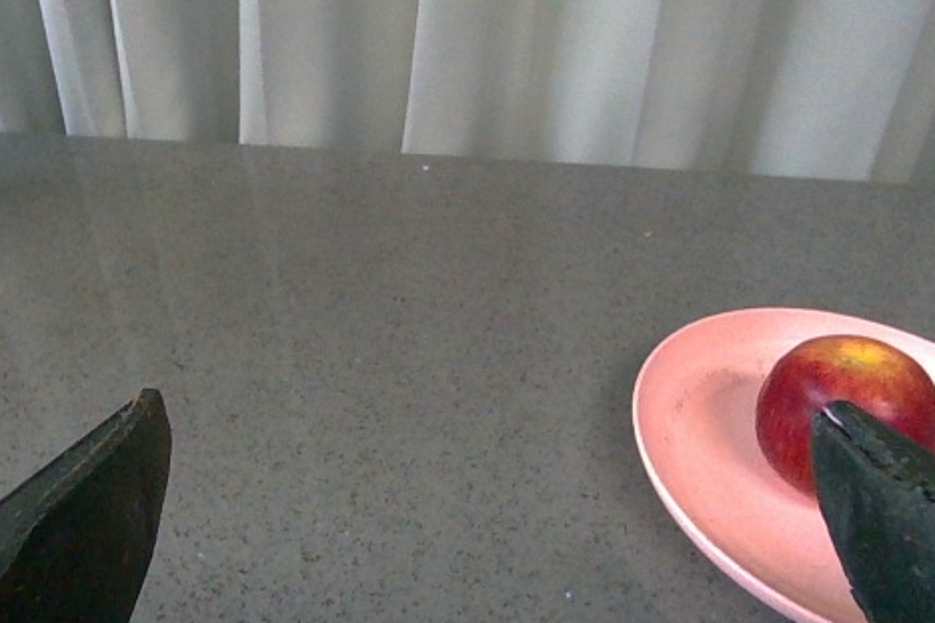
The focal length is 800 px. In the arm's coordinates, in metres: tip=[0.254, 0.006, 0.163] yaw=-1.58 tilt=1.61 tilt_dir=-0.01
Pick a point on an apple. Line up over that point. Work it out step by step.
Apple: pixel (857, 369)
Where the gripper would land: below the picture
Gap right in the picture ≈ 0.204 m
Gap up in the picture ≈ 0.222 m
Picture right, in the arm's axes = (cos(yaw), sin(yaw)) = (cos(-1.58), sin(-1.58)) = (-0.009, -1.000)
Picture up, in the arm's axes = (-sin(yaw), cos(yaw)) = (1.000, -0.009)
Move = gap right * picture right + gap up * picture up = 0.204 * (-0.009, -1.000) + 0.222 * (1.000, -0.009) = (0.220, -0.206) m
Target = tip + move = (0.254, 0.006) + (0.220, -0.206) = (0.474, -0.200) m
Distance to move = sqrt(0.220^2 + (-0.206)^2) = 0.301 m
Already lined up (within 0.02 m)? 0.301 >= 0.02, so no
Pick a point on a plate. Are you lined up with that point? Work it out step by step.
Plate: pixel (759, 529)
Where the gripper would land: below the picture
Gap right in the picture ≈ 0.164 m
Gap up in the picture ≈ 0.193 m
Picture right, in the arm's axes = (cos(yaw), sin(yaw)) = (cos(-1.58), sin(-1.58)) = (-0.009, -1.000)
Picture up, in the arm's axes = (-sin(yaw), cos(yaw)) = (1.000, -0.009)
Move = gap right * picture right + gap up * picture up = 0.164 * (-0.009, -1.000) + 0.193 * (1.000, -0.009) = (0.192, -0.166) m
Target = tip + move = (0.254, 0.006) + (0.192, -0.166) = (0.446, -0.160) m
Distance to move = sqrt(0.192^2 + (-0.166)^2) = 0.254 m
Lined up (within 0.02 m)? 0.254 >= 0.02, so no
